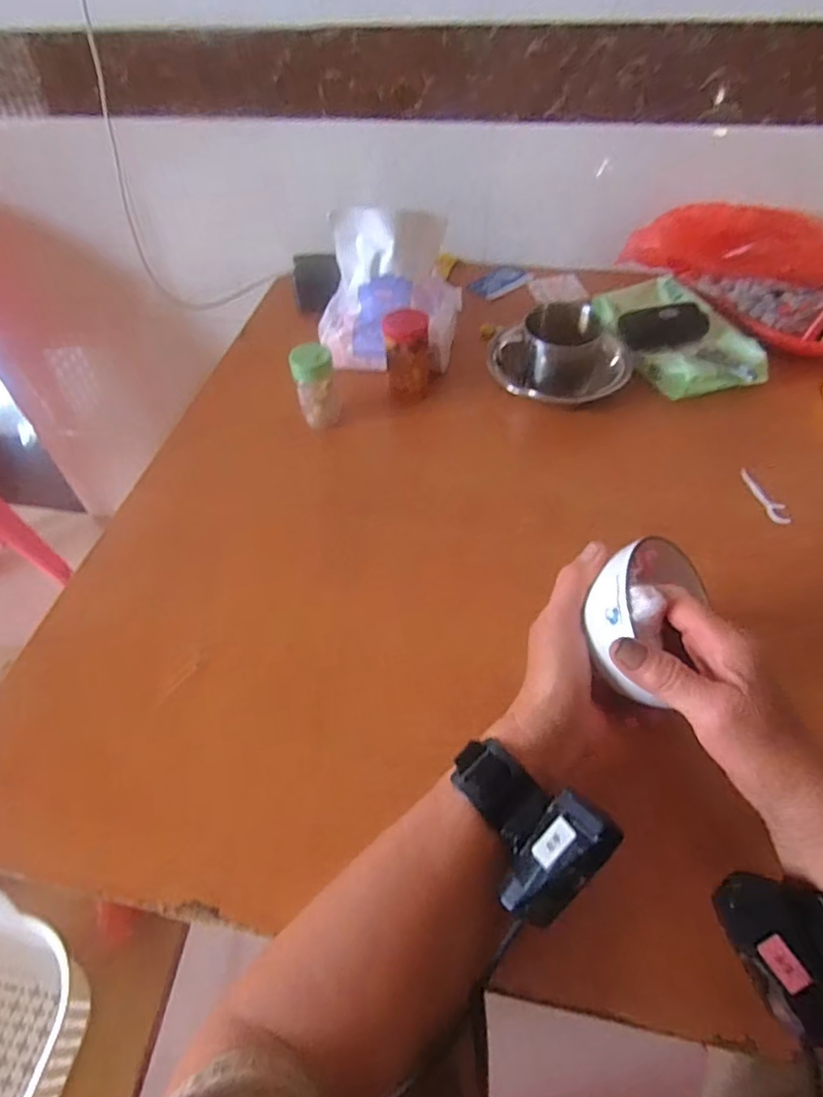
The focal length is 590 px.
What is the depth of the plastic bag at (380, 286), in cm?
66.8
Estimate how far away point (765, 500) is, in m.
0.564
